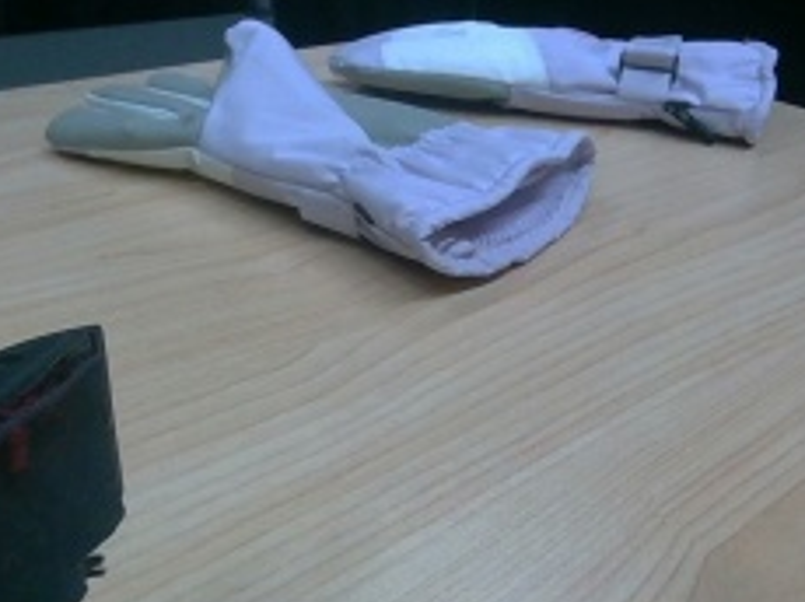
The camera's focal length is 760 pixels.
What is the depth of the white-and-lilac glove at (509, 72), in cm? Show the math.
Real size ≈ 24.1 cm
Edges: (334, 59), (774, 94)
Size in the image = √((774 - 334)² + (94 - 59)²) = 441 px
Depth = focal length · real size / size in the image = 760 · 24.1 / 441 = 41.5 cm
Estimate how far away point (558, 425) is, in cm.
20.6
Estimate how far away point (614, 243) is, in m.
0.300
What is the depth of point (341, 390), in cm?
21.7
